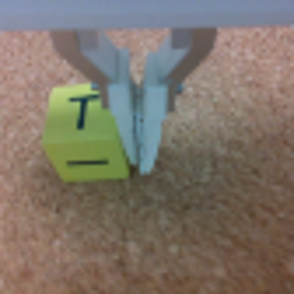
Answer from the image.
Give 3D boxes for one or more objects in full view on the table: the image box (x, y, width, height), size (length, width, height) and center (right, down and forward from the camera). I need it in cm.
yellow cube: [42, 84, 88, 98]; [3.7, 3.1, 3.9]; [-3.0, -0.5, 18.0] cm

